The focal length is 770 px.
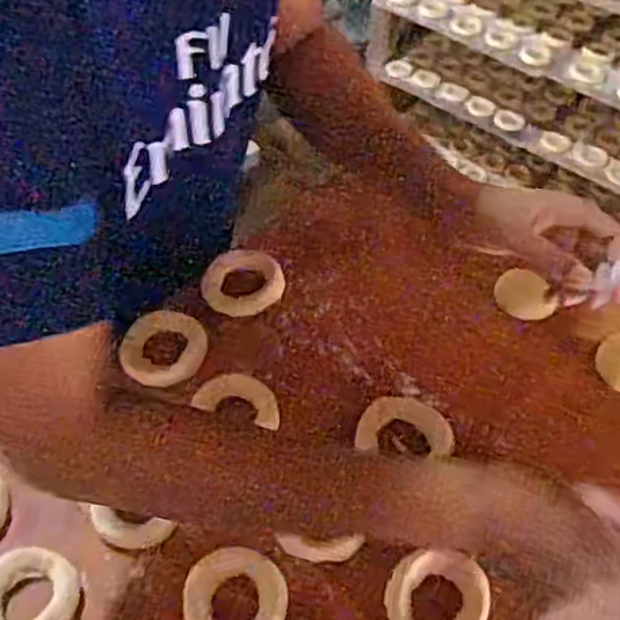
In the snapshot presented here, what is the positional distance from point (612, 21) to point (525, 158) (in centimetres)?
42.9

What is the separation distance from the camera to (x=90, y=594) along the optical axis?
566 mm

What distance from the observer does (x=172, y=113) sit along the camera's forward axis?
0.592m

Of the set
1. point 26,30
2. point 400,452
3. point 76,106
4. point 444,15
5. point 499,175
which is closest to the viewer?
point 26,30

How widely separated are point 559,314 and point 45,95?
477 mm

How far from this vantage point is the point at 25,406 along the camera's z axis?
62.2cm

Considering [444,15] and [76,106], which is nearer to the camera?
[76,106]

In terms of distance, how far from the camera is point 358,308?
741mm

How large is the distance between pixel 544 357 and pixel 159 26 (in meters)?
0.429

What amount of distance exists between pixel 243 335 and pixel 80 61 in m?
0.297

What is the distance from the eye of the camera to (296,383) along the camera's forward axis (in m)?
0.681

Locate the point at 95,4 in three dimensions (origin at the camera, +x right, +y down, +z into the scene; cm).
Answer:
(-13.5, -19.2, 48.9)

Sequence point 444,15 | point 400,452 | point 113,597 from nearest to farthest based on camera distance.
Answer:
point 113,597 → point 400,452 → point 444,15

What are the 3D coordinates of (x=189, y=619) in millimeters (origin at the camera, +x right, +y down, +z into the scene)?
(-87, 224, 550)

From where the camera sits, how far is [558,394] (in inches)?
26.36

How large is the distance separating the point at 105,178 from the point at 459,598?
39.3 centimetres

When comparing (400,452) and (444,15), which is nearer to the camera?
(400,452)

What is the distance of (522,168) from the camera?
1992 millimetres

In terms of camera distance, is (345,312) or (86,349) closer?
(86,349)

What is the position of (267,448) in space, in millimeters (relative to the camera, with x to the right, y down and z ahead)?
(-35, 116, 641)

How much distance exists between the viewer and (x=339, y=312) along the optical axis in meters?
0.736

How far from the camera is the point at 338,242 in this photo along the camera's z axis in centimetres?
76.3

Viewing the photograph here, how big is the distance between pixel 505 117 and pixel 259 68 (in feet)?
3.987
